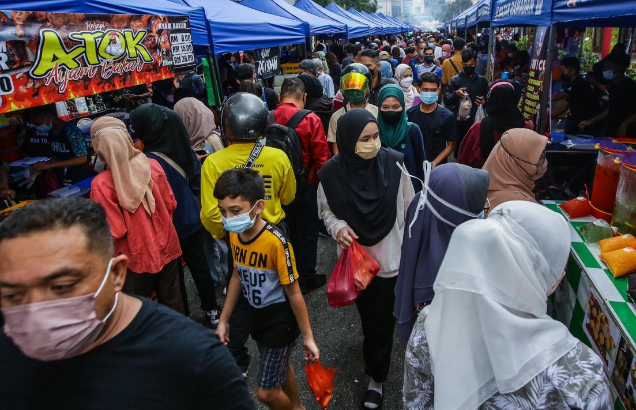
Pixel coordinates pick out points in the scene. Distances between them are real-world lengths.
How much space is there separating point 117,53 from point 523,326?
3.97 meters

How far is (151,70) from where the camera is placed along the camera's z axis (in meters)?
4.32

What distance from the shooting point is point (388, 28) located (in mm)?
23196

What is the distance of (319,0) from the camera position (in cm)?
3072

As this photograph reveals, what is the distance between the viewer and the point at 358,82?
417 centimetres

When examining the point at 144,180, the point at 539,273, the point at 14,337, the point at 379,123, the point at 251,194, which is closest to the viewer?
the point at 14,337

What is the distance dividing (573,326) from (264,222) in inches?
81.3

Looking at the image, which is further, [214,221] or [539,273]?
[214,221]

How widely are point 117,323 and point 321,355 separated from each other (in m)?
2.46

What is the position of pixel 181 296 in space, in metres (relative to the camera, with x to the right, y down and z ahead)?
(-1.12, 0.75, 3.44)

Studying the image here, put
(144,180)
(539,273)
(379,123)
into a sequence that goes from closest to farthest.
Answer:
(539,273) → (144,180) → (379,123)

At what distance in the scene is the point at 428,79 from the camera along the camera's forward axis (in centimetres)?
439

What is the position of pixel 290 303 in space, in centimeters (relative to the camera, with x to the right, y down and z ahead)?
(-15, 56, 235)

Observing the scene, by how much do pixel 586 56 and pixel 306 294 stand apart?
1193 cm

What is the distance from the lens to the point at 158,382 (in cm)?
111

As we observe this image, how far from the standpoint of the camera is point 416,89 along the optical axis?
6.78 metres

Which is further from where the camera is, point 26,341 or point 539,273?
point 539,273

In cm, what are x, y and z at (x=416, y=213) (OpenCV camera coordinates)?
(56, 4, 225)

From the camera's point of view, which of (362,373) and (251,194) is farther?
(362,373)

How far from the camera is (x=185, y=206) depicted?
11.6ft

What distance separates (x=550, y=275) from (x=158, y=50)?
4423 millimetres

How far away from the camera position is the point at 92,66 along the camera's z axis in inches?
136

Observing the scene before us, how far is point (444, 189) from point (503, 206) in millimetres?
693
